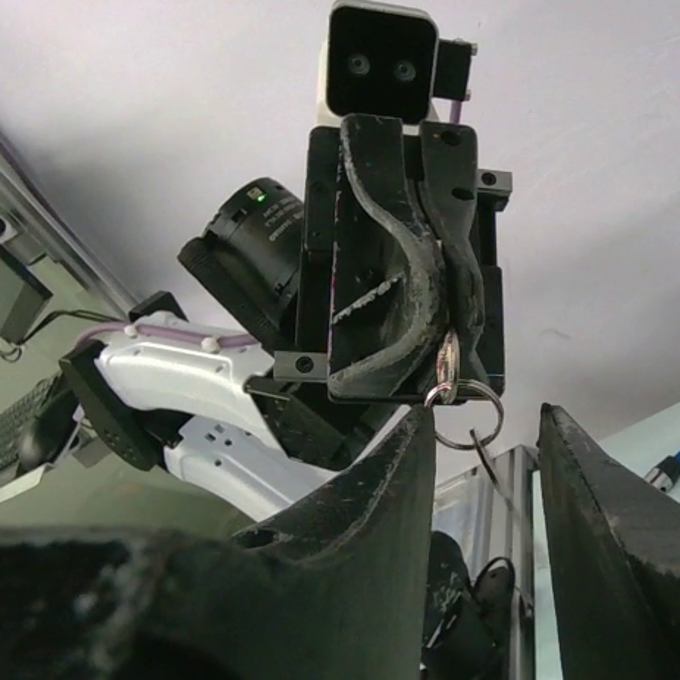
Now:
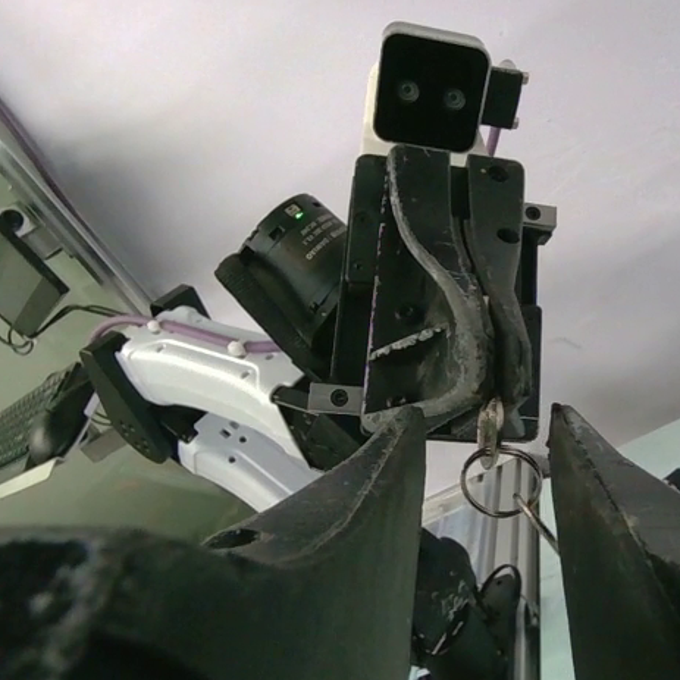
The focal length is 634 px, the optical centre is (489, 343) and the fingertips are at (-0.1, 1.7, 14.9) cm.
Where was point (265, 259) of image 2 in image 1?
[228, 242]
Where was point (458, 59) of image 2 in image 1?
[407, 31]
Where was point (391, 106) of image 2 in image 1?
[342, 80]
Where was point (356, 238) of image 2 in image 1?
[313, 208]
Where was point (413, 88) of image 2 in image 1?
[363, 62]
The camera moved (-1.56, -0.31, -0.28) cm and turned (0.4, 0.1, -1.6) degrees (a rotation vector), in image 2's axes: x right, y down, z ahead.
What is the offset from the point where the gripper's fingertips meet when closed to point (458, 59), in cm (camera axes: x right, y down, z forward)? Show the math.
Same point in image 1: (407, 31)
Lens distortion: small
With the camera's turn undone = (407, 31) rotated by (-0.4, -0.1, 1.6) degrees = (415, 34)
Disparity in x = 415 - 458 = -43 px
Pixels from centre = 415 - 489 = -74 px
Depth = (focal length * move right - pixels from centre * move ahead) / disparity = (634 * (-1.56) - (-74) * (-0.28)) / (-43) = (-989.04 - 20.72) / (-43) = -1009.76 / (-43) = 23.5 cm
Right of the camera = (x - centre x) * depth / focal length = (458 - 489) * 23.5 / 634 = -1.1 cm
Down from the camera = (y - centre y) * depth / focal length = (59 - 343) * 23.5 / 634 = -10.5 cm
From the fingertips = (right, down, depth) - fingertips = (-1.1, -10.5, 23.5) - (-0.1, 1.7, 14.9) = (-1.0, -12.2, 8.6) cm
Is that point where the fingertips would close? no
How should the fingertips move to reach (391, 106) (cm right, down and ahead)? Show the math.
Same point in image 1: (342, 80)
Lens distortion: small
With the camera's turn undone = (342, 80) rotated by (-0.4, -0.1, 1.6) degrees = (349, 81)
Disparity in x = 349 - 391 = -42 px
Pixels from centre = 349 - 489 = -140 px
Depth = (focal length * move right - pixels from centre * move ahead) / disparity = (634 * (-1.56) - (-140) * (-0.28)) / (-42) = (-989.04 - 39.2) / (-42) = -1028.24 / (-42) = 24.5 cm
Right of the camera = (x - centre x) * depth / focal length = (391 - 489) * 24.5 / 634 = -3.8 cm
Down from the camera = (y - centre y) * depth / focal length = (106 - 343) * 24.5 / 634 = -9.2 cm
From the fingertips = (right, down, depth) - fingertips = (-3.8, -9.2, 24.5) - (-0.1, 1.7, 14.9) = (-3.7, -10.9, 9.6) cm
Is that point where the fingertips would close? no
